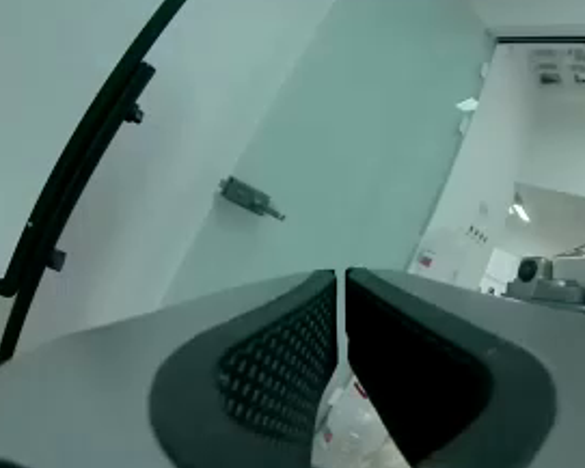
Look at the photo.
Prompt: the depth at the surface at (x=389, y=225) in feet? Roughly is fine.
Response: 5 ft

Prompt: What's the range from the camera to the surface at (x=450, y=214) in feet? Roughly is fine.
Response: 6 ft

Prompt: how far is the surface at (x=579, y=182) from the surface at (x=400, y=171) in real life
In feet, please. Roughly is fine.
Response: 6 ft

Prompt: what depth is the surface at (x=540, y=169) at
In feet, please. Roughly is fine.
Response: 7 ft

